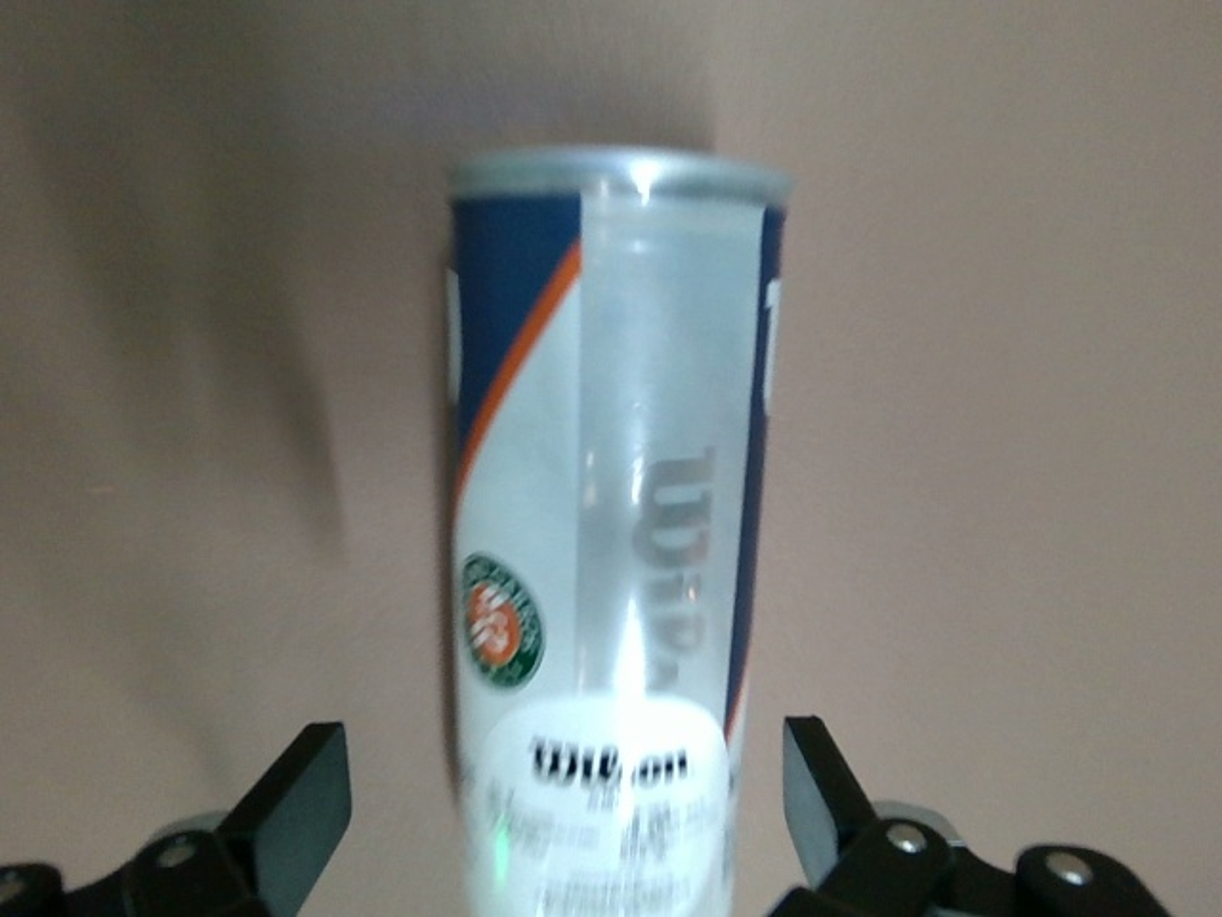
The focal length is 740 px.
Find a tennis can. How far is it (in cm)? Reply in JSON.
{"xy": [611, 499], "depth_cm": 14.3}
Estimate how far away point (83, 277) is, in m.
0.190
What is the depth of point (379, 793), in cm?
23.8
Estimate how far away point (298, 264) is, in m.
0.197
